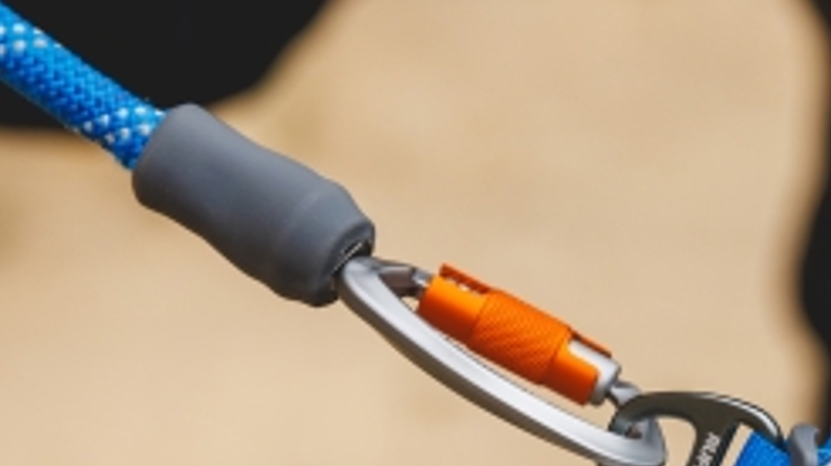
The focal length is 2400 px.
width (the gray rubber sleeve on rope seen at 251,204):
2 centimetres
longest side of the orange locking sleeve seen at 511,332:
3 centimetres
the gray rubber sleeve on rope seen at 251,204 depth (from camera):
43 centimetres
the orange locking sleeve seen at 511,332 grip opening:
1 centimetre
